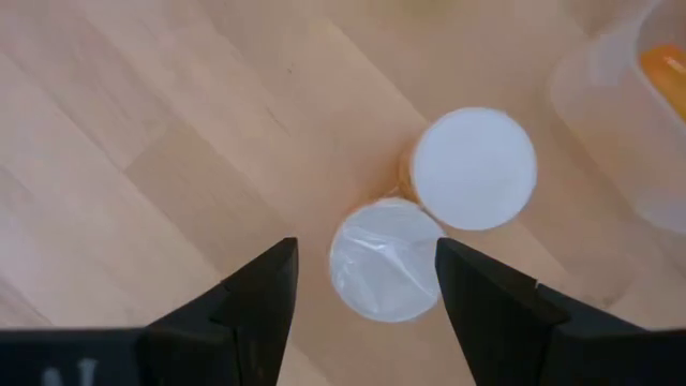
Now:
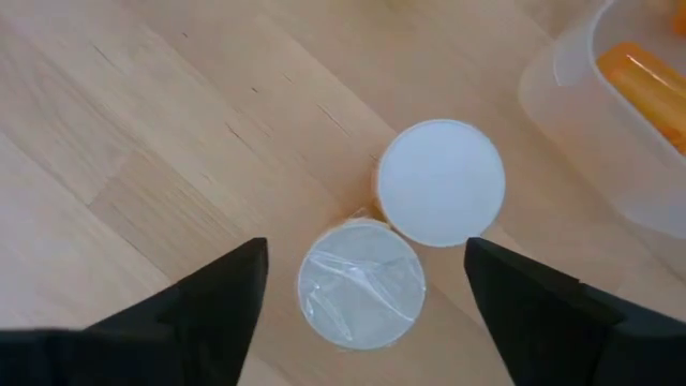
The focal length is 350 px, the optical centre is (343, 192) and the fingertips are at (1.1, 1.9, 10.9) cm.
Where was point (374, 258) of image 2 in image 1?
[405, 237]
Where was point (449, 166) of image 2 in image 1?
[484, 155]
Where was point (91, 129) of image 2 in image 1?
[131, 98]
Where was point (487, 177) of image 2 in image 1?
[519, 167]
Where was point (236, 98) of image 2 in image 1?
[272, 77]
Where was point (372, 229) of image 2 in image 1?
[404, 210]
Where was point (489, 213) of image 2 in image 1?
[518, 202]
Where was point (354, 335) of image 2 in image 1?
[380, 307]
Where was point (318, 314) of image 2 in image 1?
[349, 287]
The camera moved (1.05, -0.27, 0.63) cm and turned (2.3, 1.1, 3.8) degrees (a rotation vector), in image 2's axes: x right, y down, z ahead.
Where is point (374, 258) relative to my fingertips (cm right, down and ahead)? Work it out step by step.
In image 1: (405, 237)
Lens distortion: small
Without the rotation = (405, 237) rotated by (-2.3, -1.1, -3.8) degrees = (402, 247)
Shift in x = 402 − 374 = 28 px
Pixels from centre = 402 − 343 = 59 px
Depth = (focal length × move right − pixels from centre × move ahead) ÷ shift = (350 × 1.05 − 59 × 0.63) ÷ 28 = (367.5 − 37.17) ÷ 28 = 330.33 ÷ 28 = 11.8 cm
Right of the camera = (x − centre x) × depth ÷ focal length = (374 − 343) × 11.8 ÷ 350 = 1.0 cm
Down from the camera = (y − centre y) × depth ÷ focal length = (258 − 192) × 11.8 ÷ 350 = 2.2 cm
Offset = (right, down, depth) − fingertips = (1.0, 2.2, 11.8) − (1.1, 1.9, 10.9) = (-0.1, 0.3, 0.9) cm
Between the fingers? maybe
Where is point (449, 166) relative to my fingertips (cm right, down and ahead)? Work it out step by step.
In image 1: (484, 155)
Lens distortion: small
Without the rotation = (484, 155) rotated by (-2.3, -1.1, -3.8) degrees = (473, 160)
Shift in x = 473 − 449 = 24 px
Pixels from centre = 473 − 343 = 130 px
Depth = (focal length × move right − pixels from centre × move ahead) ÷ shift = (350 × 1.05 − 130 × 0.63) ÷ 24 = (367.5 − 81.9) ÷ 24 = 285.6 ÷ 24 = 11.9 cm
Right of the camera = (x − centre x) × depth ÷ focal length = (449 − 343) × 11.9 ÷ 350 = 3.6 cm
Down from the camera = (y − centre y) × depth ÷ focal length = (166 − 192) × 11.9 ÷ 350 = -0.9 cm
Offset = (right, down, depth) − fingertips = (3.6, -0.9, 11.9) − (1.1, 1.9, 10.9) = (2.5, -2.8, 1.0) cm
Between the fingers? no
